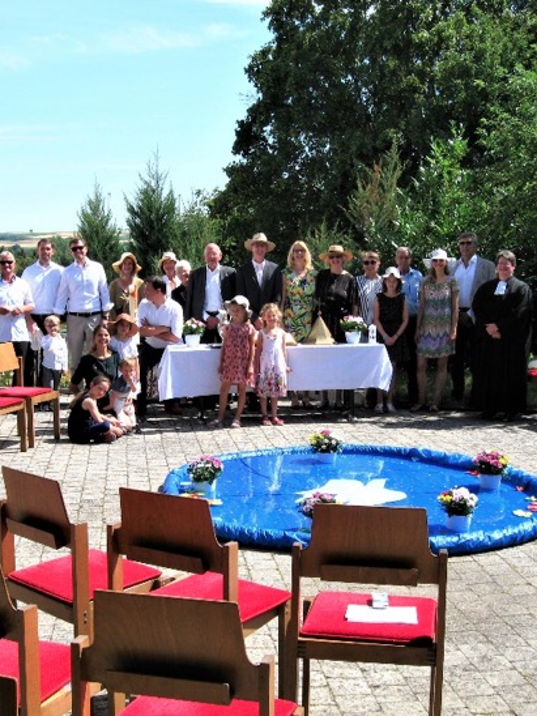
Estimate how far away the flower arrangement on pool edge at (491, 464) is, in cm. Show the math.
Opposite edges: (473, 462), (508, 462)
Real size ~ 31.4 cm
Size in the image = 508 - 473 = 35 px
Focal length ~ 1110 px
Depth = focal length * real size / size in the image = 1110 * 31.4 / 35 = 995.8 cm
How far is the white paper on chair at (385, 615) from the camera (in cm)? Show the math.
Opposite edges: (345, 613), (417, 616)
Real size ~ 33.7 cm
Size in the image = sqrt((417 - 345)**2 + (616 - 613)**2) = 72 px
Depth = focal length * real size / size in the image = 1110 * 33.7 / 72 = 519.5 cm
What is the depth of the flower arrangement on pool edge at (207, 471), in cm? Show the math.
Opposite edges: (187, 469), (223, 469)
Real size ~ 30.7 cm
Size in the image = 223 - 187 = 36 px
Depth = focal length * real size / size in the image = 1110 * 30.7 / 36 = 946.6 cm
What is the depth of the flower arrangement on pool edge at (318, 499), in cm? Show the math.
Opposite edges: (302, 514), (334, 494)
Real size ~ 30.0 cm
Size in the image = sqrt((334 - 302)**2 + (514 - 494)**2) = 38 px
Depth = focal length * real size / size in the image = 1110 * 30.0 / 38 = 876.3 cm
